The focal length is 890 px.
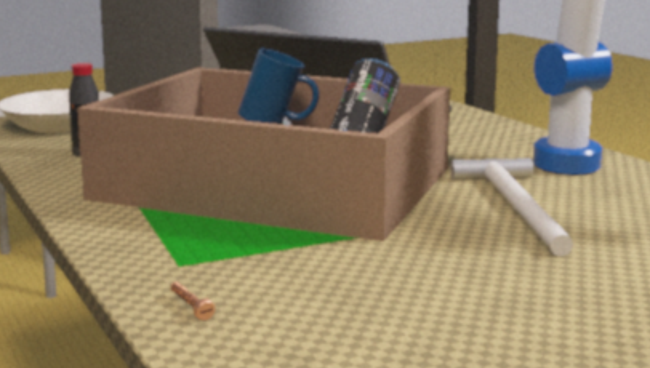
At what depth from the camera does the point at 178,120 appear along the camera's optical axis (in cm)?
106.0

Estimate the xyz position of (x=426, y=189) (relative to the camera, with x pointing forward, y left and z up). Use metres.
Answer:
(1.167, -0.133, -0.007)

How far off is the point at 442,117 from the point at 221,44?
42.8 cm

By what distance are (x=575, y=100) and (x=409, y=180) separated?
30.8cm

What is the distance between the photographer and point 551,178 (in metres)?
1.231

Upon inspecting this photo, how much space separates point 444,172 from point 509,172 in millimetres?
93

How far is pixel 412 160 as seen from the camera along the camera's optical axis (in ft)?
3.556

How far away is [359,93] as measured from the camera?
1.119 metres

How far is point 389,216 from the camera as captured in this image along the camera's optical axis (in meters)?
1.018

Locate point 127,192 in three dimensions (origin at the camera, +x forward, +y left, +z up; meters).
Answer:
(1.117, 0.245, -0.010)

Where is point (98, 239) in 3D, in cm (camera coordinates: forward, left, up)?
(101.6, 25.4, -6.1)

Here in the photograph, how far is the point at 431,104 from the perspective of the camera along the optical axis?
114.4 centimetres

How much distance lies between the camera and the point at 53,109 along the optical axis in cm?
156.1

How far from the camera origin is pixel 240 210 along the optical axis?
1.064m

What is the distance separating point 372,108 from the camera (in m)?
1.111
